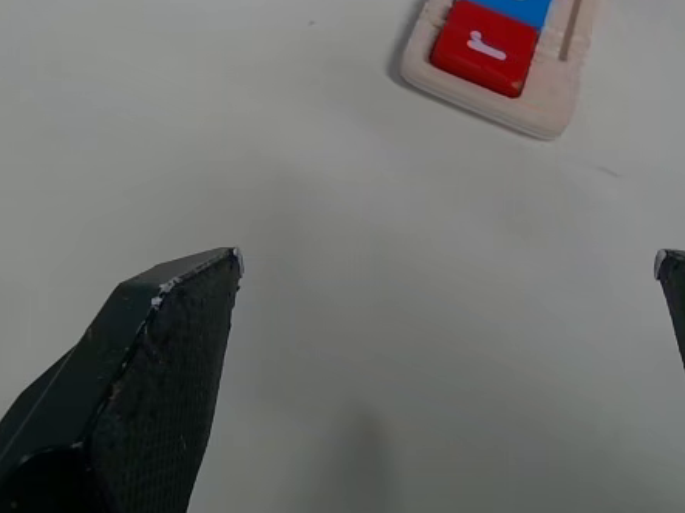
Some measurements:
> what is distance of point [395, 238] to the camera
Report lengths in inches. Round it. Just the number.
7
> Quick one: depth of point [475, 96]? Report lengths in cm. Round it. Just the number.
19
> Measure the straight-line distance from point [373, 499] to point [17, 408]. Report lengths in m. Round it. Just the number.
0.09
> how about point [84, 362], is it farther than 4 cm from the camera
yes
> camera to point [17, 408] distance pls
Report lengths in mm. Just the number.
64
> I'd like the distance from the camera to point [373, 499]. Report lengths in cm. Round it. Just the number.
14
